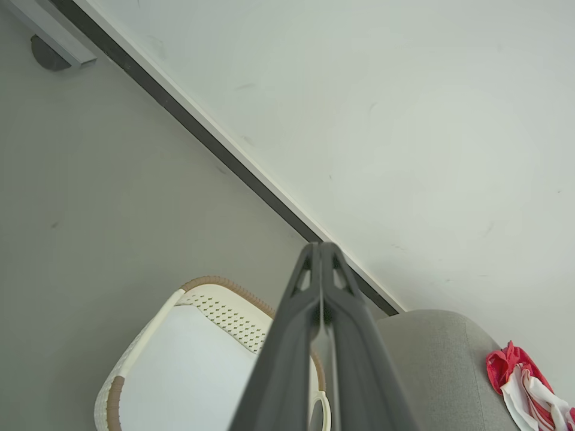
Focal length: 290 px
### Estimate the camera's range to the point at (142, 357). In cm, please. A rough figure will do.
40 centimeters

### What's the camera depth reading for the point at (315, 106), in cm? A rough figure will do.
64 centimeters

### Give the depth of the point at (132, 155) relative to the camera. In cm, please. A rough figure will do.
62 centimeters

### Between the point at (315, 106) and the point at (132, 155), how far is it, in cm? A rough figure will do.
39 centimeters

